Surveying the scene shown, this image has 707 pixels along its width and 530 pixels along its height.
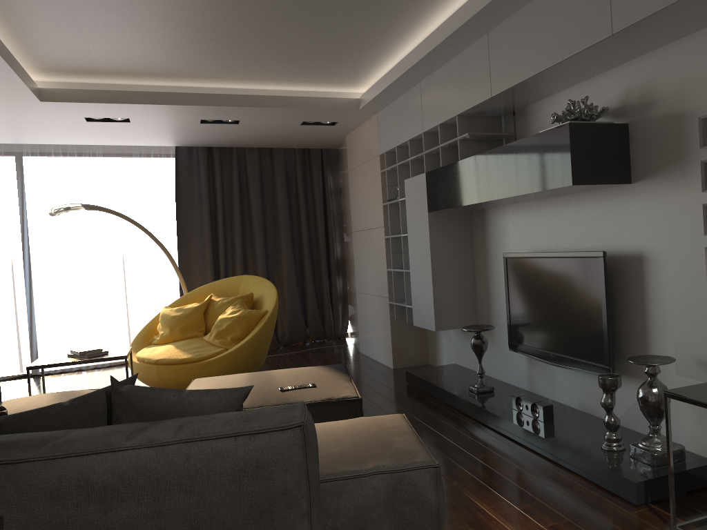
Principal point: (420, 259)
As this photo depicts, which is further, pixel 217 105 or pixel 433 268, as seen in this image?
pixel 217 105

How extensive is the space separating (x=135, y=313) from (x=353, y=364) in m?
2.85

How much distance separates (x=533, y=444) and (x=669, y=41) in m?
2.21

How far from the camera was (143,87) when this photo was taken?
513 cm

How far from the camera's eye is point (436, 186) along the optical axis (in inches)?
184

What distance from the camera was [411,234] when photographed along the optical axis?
5253mm

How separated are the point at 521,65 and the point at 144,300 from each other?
5678 millimetres

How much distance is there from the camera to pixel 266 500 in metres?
1.83

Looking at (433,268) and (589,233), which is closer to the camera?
(589,233)

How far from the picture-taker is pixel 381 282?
6120 millimetres

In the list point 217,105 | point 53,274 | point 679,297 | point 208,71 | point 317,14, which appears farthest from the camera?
point 53,274

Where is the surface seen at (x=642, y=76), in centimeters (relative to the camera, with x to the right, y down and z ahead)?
(114, -94, 311)

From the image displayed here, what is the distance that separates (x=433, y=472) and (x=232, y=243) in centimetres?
575

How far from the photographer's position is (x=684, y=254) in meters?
2.93

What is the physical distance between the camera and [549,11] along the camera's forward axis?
317 cm

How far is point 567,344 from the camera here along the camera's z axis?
3.64 meters

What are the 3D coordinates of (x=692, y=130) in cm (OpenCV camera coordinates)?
(127, -60, 283)

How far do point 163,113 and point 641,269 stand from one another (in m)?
4.27

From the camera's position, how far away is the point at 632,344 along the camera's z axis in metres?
3.31

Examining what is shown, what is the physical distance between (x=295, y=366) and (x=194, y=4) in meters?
3.87

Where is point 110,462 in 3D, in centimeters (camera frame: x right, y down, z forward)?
(-90, 59, 177)

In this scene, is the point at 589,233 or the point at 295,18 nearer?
the point at 589,233

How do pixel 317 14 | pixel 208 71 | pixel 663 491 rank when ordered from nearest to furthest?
pixel 663 491 → pixel 317 14 → pixel 208 71
